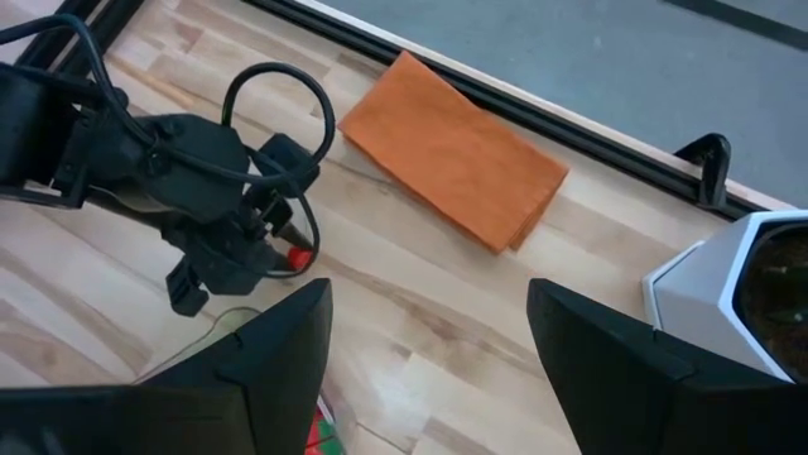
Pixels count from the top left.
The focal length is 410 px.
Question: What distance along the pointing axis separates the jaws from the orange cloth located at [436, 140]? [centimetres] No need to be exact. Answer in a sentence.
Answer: Along where the gripper points, the separation between its tips and the orange cloth located at [436, 140] is 36 centimetres.

